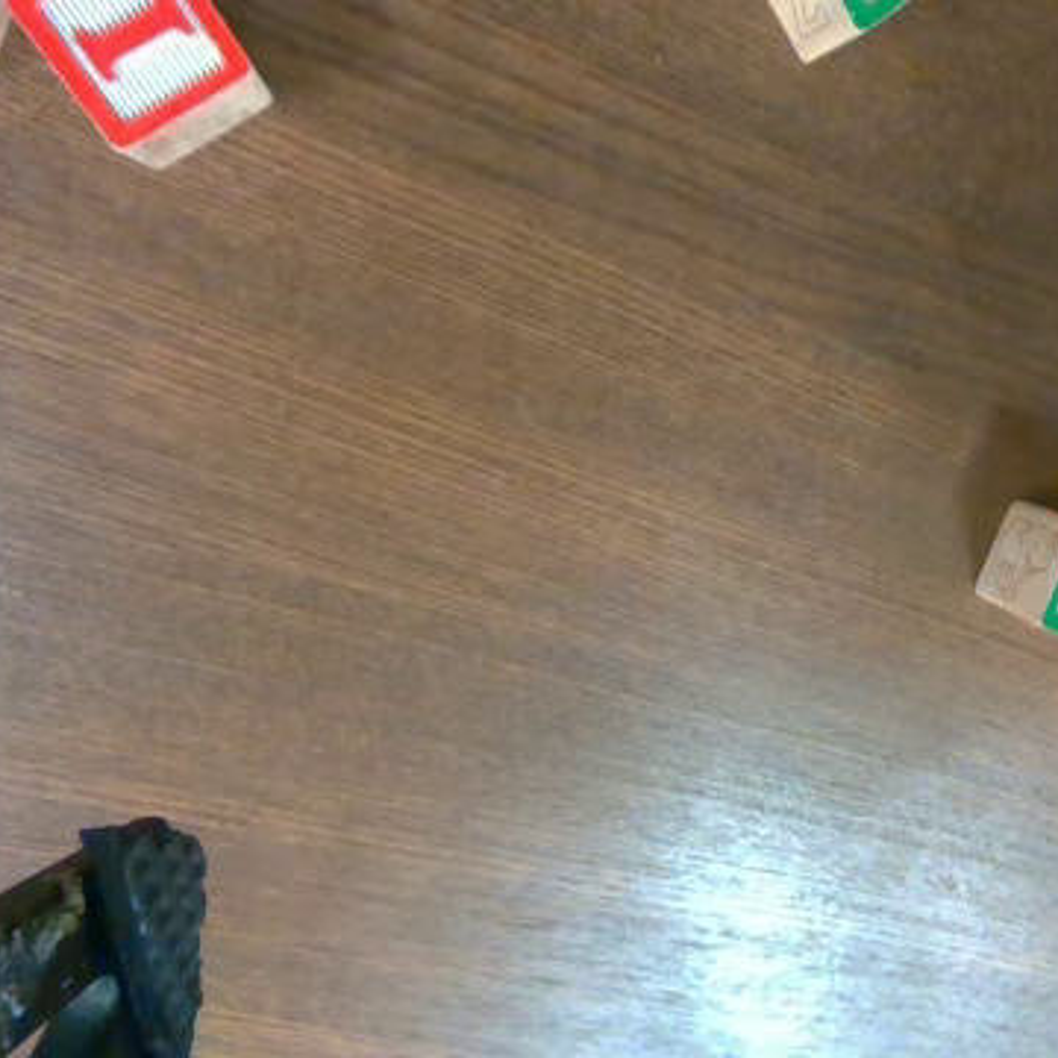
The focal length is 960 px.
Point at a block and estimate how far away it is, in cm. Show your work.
Location: (1018, 577)
Edge pixels: (1005, 609), (1047, 512)
Apparent size = sqrt((1047 - 1005)^2 + (609 - 512)^2) = 106 px
True size: about 2.9 cm
Depth = focal length * true size / apparent size = 960 * 2.9 / 106 = 26.3 cm
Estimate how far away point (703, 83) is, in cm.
22.6
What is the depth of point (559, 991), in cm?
27.6
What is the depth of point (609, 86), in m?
0.221
